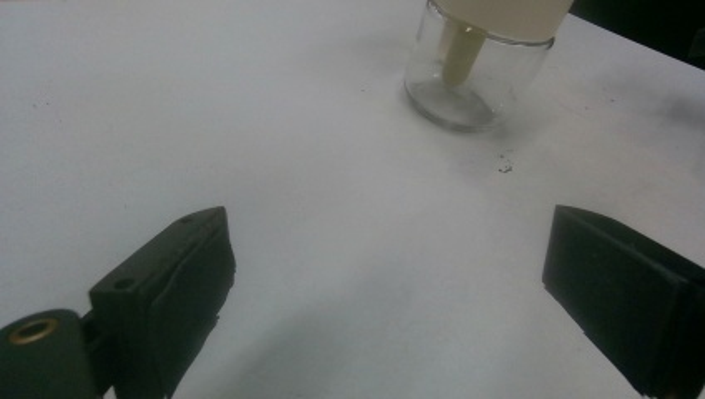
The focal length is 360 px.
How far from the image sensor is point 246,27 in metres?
0.305

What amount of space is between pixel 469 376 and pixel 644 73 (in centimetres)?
45.8

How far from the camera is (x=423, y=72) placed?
0.244 metres

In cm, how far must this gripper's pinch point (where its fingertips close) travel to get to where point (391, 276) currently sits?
5.9

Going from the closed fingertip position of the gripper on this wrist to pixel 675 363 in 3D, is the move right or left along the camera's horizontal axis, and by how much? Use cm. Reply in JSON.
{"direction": "right", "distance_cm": 4.5}

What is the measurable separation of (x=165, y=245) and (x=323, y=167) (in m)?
0.138

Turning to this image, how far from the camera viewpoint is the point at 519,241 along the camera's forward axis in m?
0.196

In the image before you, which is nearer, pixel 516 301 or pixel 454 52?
pixel 516 301

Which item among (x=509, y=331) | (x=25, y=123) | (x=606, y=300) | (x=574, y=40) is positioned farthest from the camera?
(x=574, y=40)

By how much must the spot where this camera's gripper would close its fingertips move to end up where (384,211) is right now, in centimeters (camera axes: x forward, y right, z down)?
(7.8, 0.7, -0.1)

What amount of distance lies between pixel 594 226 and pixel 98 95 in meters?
0.251

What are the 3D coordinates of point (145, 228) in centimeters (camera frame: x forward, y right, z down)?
(15.7, -9.1, 1.3)

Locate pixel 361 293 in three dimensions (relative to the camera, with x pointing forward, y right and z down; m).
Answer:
(0.156, 0.004, 0.040)

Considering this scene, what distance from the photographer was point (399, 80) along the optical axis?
11.52 inches

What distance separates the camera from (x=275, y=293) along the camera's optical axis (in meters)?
0.149

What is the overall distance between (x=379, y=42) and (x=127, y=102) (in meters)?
0.219

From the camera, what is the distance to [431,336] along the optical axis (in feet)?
0.489

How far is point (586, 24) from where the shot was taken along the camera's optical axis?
515mm

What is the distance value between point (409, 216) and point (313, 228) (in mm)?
53

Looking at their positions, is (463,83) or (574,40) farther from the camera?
(574,40)

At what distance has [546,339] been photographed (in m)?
0.158

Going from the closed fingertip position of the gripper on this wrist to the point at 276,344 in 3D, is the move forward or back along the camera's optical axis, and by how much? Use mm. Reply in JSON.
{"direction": "forward", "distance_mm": 21}

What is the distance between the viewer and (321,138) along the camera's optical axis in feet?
0.732

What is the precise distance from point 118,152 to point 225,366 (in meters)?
0.127

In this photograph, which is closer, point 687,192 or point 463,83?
point 463,83

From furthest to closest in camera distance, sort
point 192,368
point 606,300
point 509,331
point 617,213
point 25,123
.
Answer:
point 617,213 > point 25,123 > point 509,331 > point 192,368 > point 606,300

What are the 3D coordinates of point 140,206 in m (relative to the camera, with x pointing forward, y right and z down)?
(0.164, -0.097, 0.003)
